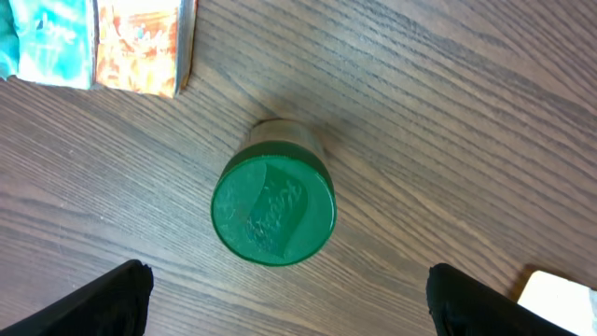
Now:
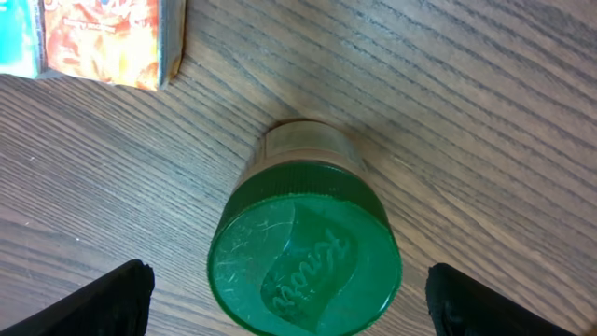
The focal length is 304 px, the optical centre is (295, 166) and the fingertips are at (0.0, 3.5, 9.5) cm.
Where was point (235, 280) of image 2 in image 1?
[229, 218]
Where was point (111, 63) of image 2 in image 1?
[141, 78]
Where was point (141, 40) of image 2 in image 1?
[163, 62]
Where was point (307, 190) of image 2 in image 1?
[273, 154]
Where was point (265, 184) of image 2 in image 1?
[247, 152]
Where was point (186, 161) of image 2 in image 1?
[190, 152]
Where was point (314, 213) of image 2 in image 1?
[278, 169]
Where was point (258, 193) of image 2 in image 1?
[243, 158]
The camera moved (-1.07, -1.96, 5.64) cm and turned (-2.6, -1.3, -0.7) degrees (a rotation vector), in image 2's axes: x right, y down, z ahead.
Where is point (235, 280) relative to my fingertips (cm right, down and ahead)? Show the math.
Match in image 1: (229, 218)
Lens distortion: small
With the camera's turn undone = (229, 218) rotated by (2.6, 1.3, 0.7) degrees = (236, 203)
Disparity in y = 203 − 280 = -77 px
Pixels from centre = 203 − 166 = 37 px
Depth = (focal length × move down − pixels from centre × move ahead) / disparity = (304 × (-1.96) − 37 × 5.64) / (-77) = (-595.84 − 208.68) / (-77) = -804.52 / (-77) = 10.4 cm
Right of the camera = (x − centre x) × depth / focal length = (235 − 295) × 10.4 / 304 = -2.1 cm
Down from the camera = (y − centre y) × depth / focal length = (280 − 166) × 10.4 / 304 = 3.9 cm
From the fingertips = (right, down, depth) − fingertips = (-2.1, 3.9, 10.4) − (0.0, 3.5, 9.5) = (-2.1, 0.4, 0.9) cm
Is that point where the fingertips would close? maybe
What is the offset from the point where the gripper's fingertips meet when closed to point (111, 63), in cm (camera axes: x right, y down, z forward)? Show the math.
Match in image 1: (141, 78)
Lens distortion: small
With the camera's turn undone = (141, 78) rotated by (2.6, 1.3, 0.7) degrees = (149, 62)
Disparity in x = 149 − 111 = 38 px
Pixels from centre = 149 − 295 = -146 px
Depth = (focal length × move right − pixels from centre × move ahead) / disparity = (304 × (-1.07) − (-146) × 5.64) / 38 = (-325.28 − (-823.44)) / 38 = 498.16 / 38 = 13.1 cm
Right of the camera ≈ -8.1 cm
Down from the camera ≈ -4.5 cm
From the fingertips = (right, down, depth) − fingertips = (-8.1, -4.5, 13.1) − (0.0, 3.5, 9.5) = (-8.1, -8.0, 3.6) cm
Is that point where the fingertips would close? no
